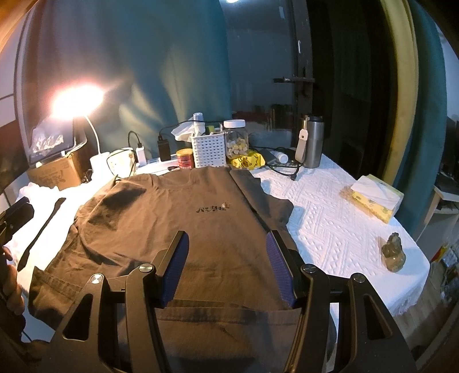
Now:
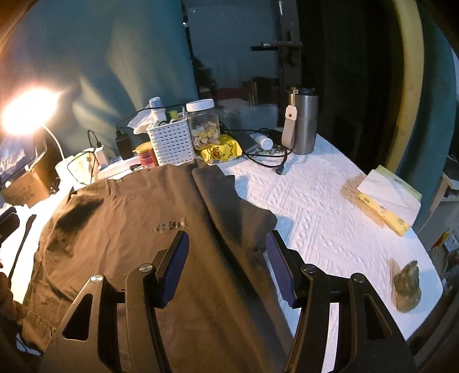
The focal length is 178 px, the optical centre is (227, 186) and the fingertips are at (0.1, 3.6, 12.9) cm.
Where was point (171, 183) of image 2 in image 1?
[213, 179]
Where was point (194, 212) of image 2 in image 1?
[234, 198]
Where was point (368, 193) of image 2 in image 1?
[359, 191]
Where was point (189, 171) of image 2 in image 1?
[227, 171]
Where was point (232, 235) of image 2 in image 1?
[264, 212]
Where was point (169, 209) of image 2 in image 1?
[211, 197]
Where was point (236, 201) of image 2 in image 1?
[263, 194]
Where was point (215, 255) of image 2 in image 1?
[253, 226]
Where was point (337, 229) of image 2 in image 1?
[336, 215]
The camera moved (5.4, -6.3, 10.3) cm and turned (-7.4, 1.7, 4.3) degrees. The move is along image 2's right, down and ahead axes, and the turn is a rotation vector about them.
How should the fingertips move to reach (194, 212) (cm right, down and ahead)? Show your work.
Same point in image 1: (234, 198)
Lens distortion: small
Without the rotation = (234, 198) rotated by (7.4, -1.7, -4.3) degrees = (229, 175)
Disparity in y = 175 - 212 = -37 px
Pixels from centre = 175 - 186 = -11 px
Depth = (focal length * move down - pixels from centre * move ahead) / disparity = (178 * (-6.3) - (-11) * 10.3) / (-37) = (-1121.4 - (-113.3)) / (-37) = -1008.1 / (-37) = 27.2 cm
Right of the camera ~ -5.3 cm
Down from the camera ~ 4.0 cm
Offset = (right, down, depth) - fingertips = (-5.3, 4.0, 27.2) - (0.1, 3.6, 12.9) = (-5.4, 0.4, 14.3) cm
If I closed now, would that point be between the fingertips? no
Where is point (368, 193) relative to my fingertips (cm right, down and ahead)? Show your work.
Same point in image 1: (359, 191)
Lens distortion: too large to triangulate
Depth by eye ~ 21.9 cm
Right of the camera ~ 22.8 cm
Down from the camera ~ 1.2 cm
Offset = (right, down, depth) - fingertips = (22.8, 1.2, 21.9) - (0.1, 3.6, 12.9) = (22.7, -2.4, 9.0) cm
If I closed now, would that point be between the fingertips? no
